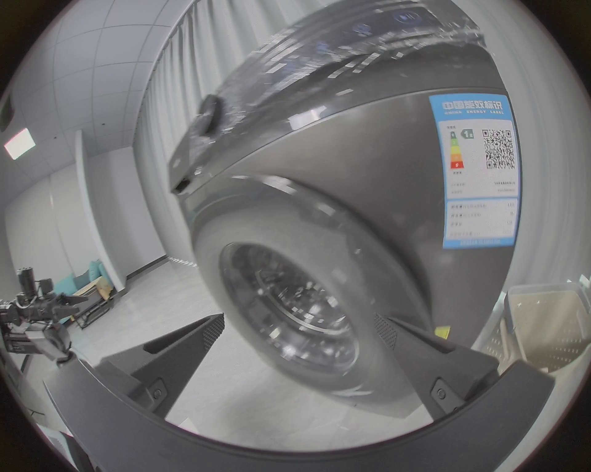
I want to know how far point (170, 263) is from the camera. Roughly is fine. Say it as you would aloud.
Two hundred sixty-eight centimetres
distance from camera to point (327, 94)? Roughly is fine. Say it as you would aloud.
Ten centimetres
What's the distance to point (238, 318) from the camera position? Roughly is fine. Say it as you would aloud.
Thirty-nine centimetres
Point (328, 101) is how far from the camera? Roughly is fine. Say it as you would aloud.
Ten centimetres
